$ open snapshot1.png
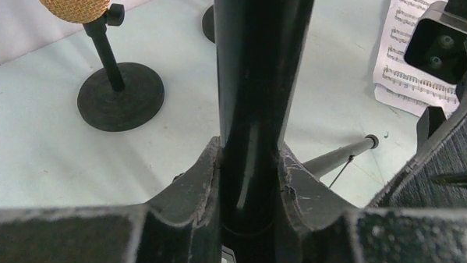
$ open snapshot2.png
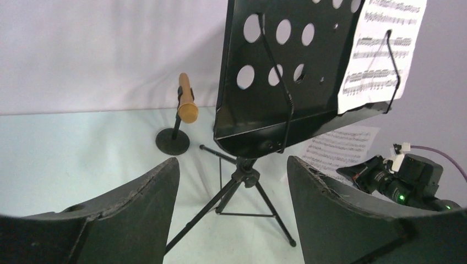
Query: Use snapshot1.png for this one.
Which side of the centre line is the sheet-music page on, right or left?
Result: Right
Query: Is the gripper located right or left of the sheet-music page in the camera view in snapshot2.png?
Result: Left
